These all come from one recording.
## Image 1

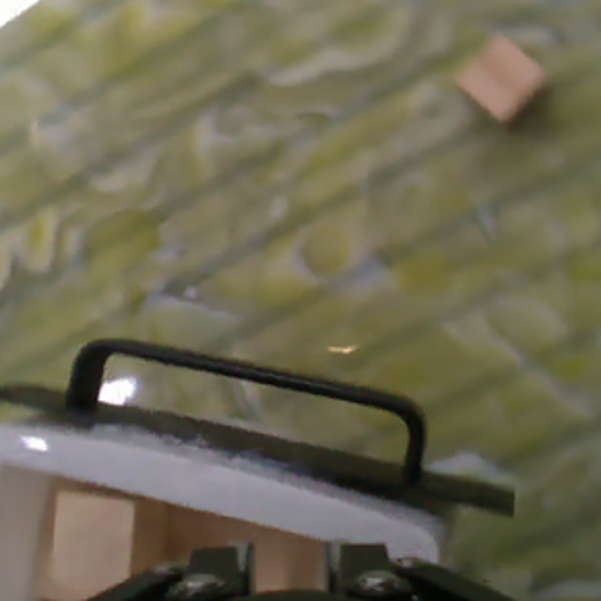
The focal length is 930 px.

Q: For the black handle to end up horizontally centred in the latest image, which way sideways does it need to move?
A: Right.
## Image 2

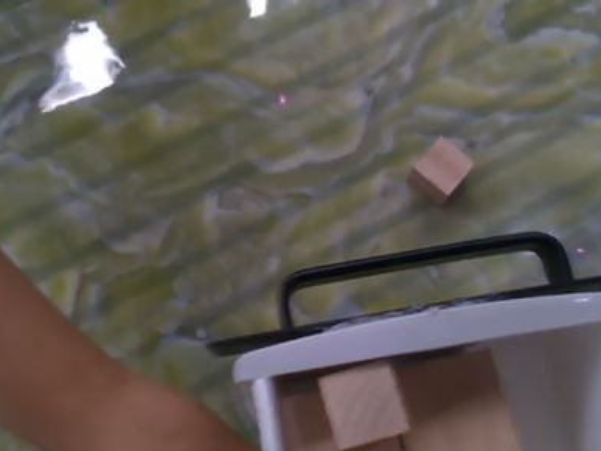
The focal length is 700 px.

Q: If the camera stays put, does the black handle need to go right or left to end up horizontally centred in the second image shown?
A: Left.
